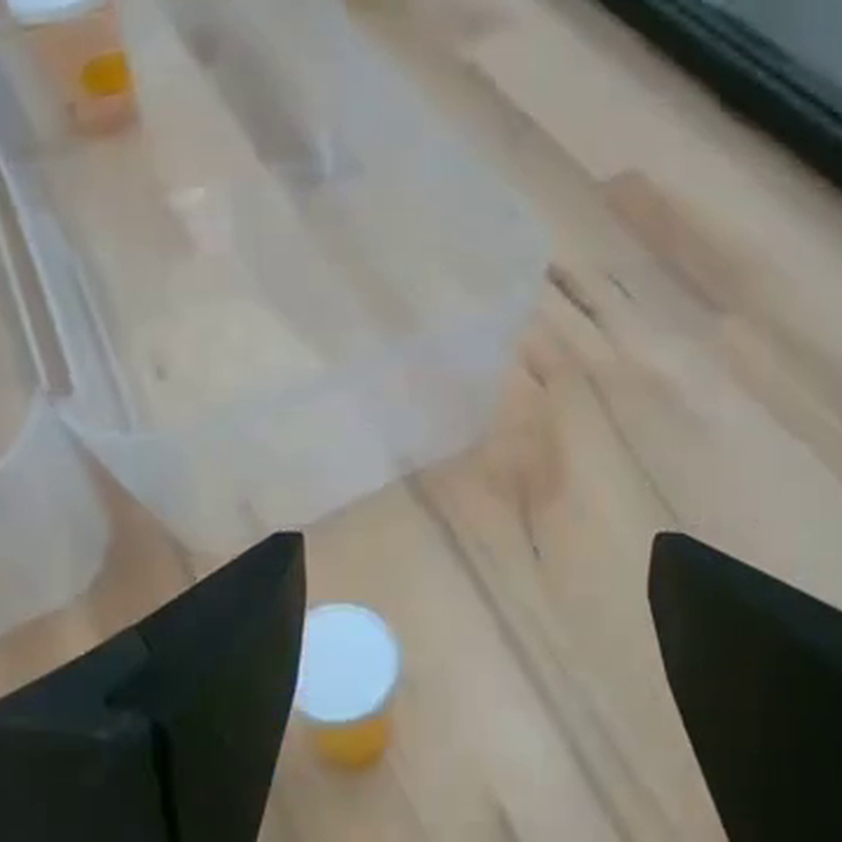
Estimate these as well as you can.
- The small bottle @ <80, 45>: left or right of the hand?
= left
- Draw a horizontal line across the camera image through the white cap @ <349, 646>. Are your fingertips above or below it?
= above
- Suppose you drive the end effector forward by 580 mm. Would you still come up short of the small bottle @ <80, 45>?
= no
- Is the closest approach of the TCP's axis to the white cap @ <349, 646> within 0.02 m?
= no
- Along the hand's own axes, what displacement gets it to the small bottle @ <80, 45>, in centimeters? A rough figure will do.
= left 15, then up 10, then forward 29
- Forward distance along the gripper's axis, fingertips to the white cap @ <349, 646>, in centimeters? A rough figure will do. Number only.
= 4
